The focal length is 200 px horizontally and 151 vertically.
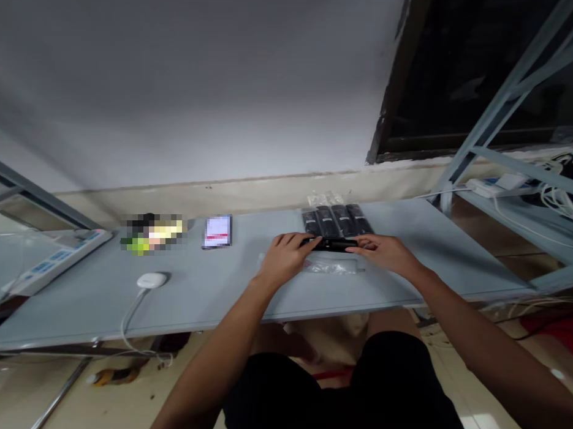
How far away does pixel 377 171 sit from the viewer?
618mm

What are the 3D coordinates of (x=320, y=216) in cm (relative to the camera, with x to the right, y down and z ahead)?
(10.7, 0.5, 60.4)

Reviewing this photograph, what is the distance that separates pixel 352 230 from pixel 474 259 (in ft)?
0.934

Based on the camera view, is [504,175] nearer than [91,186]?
Yes

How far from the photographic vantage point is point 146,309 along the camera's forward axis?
0.439m

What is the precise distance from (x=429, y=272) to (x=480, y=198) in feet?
1.402

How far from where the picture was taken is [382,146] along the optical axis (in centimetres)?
59.2

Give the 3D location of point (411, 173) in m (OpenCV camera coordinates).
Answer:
(0.415, -0.185, 0.624)

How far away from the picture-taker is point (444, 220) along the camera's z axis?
22.07 inches

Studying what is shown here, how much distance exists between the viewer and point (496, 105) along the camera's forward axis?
0.382 m

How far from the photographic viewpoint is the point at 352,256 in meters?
0.486

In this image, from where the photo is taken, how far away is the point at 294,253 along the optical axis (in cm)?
38.7

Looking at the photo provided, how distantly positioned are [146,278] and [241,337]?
301 millimetres

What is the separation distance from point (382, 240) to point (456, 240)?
0.264 meters

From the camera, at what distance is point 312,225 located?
1.859 ft

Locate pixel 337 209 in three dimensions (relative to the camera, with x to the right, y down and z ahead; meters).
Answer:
(0.166, -0.024, 0.627)

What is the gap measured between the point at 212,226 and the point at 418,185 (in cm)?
71.4

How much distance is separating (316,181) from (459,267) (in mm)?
479

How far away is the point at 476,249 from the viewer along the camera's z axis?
1.490ft
